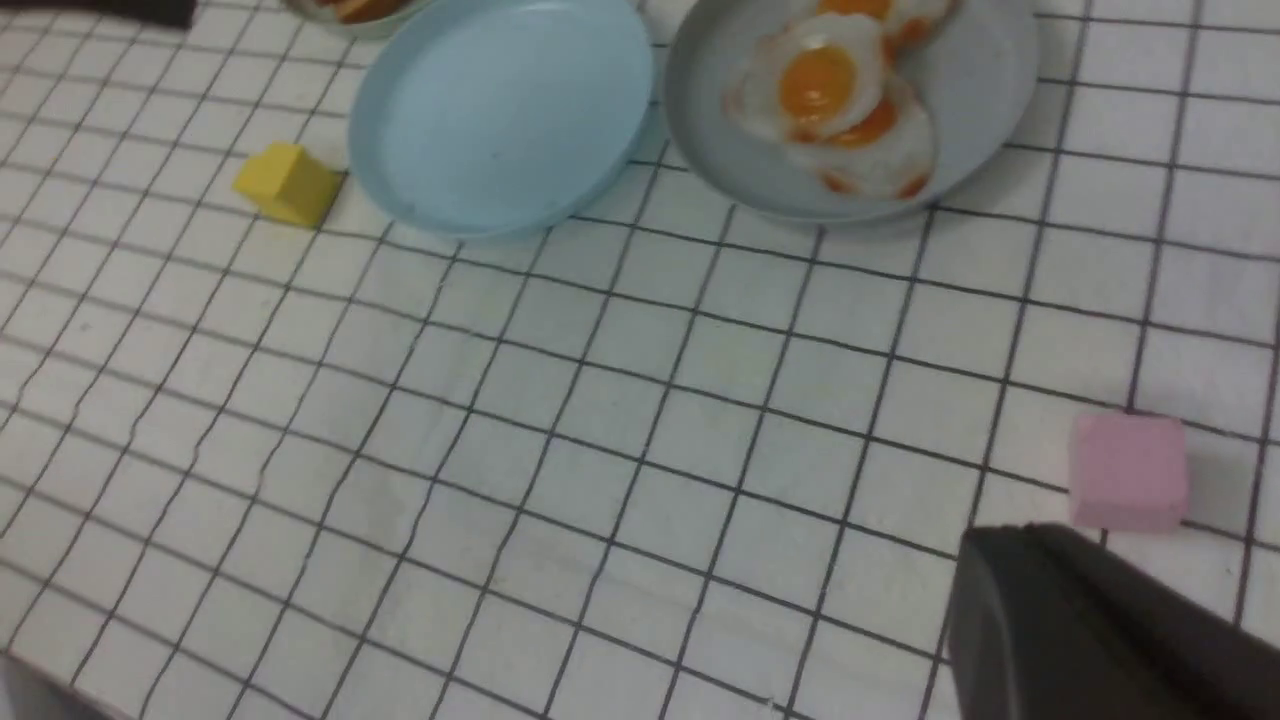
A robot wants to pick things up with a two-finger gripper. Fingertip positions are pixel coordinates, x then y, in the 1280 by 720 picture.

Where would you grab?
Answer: [[1037, 477], [1202, 487]]

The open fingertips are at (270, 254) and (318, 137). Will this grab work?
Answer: Yes

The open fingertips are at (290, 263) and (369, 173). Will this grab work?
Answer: No

